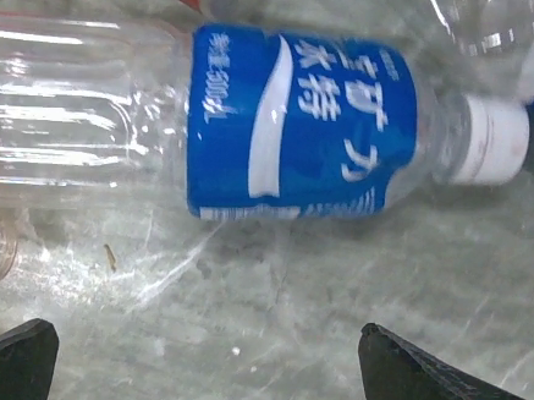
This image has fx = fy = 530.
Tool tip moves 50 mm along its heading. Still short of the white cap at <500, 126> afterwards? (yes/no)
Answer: yes
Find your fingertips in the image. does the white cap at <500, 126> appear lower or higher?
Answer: higher
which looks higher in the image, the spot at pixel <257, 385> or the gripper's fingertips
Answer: the gripper's fingertips
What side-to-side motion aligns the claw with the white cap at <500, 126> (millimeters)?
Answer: right 97 mm
